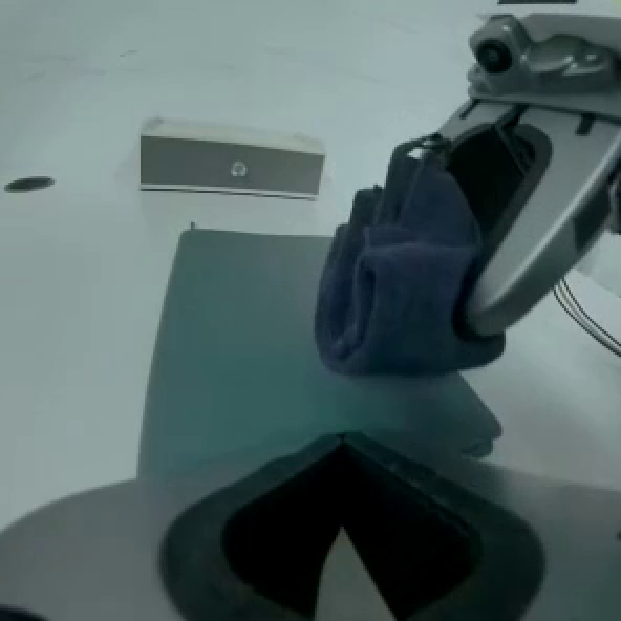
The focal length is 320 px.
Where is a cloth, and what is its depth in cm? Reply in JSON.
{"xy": [395, 282], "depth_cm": 10.2}
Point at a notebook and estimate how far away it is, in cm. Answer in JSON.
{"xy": [250, 359], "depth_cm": 14.5}
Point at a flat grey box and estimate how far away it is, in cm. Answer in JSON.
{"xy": [229, 160], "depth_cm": 37.5}
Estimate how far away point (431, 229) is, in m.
0.121
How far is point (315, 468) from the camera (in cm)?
8.9
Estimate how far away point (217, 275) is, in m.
0.192
